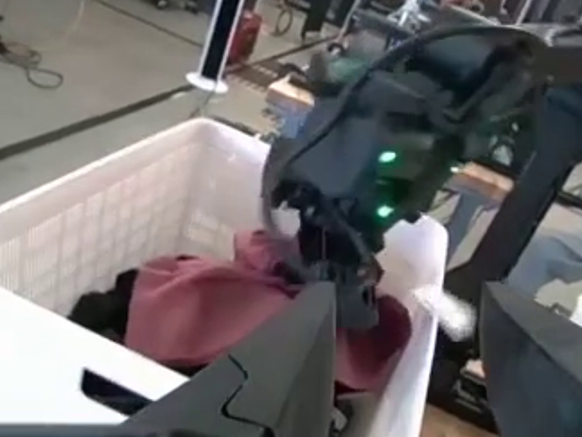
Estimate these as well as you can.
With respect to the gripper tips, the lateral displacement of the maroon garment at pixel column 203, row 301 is 134 mm to the left.
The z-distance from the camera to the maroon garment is 456 mm.
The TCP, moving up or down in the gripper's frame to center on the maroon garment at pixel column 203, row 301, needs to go 167 mm down.
